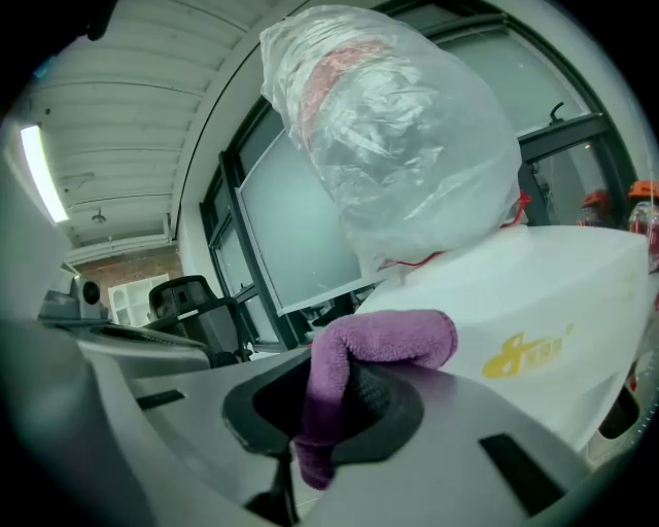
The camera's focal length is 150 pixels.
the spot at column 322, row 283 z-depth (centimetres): 98.5
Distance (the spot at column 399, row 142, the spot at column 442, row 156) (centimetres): 3.3
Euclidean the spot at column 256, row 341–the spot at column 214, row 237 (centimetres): 141.3
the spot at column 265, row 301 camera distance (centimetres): 121.2
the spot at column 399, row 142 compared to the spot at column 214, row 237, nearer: spot at column 399, row 142
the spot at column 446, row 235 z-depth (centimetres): 11.4
